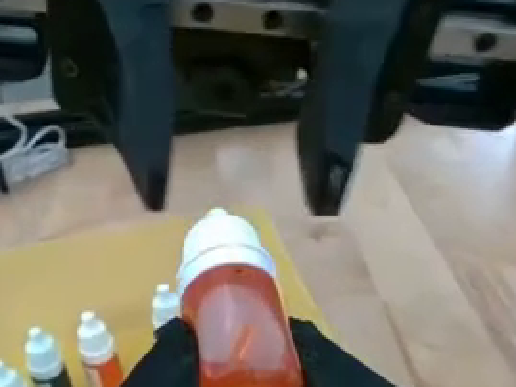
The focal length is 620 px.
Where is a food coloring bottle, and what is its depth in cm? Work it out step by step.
Pixel: (240, 340)
Edge pixels: (197, 338), (288, 322)
Apparent size = √((288 - 197)² + (338 - 322)²) = 92 px
True size ≈ 1.4 cm
Distance from the camera = focal length × true size / apparent size = 620 × 1.4 / 92 = 9.4 cm
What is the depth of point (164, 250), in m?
0.358
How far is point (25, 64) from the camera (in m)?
0.191
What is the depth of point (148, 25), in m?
0.142
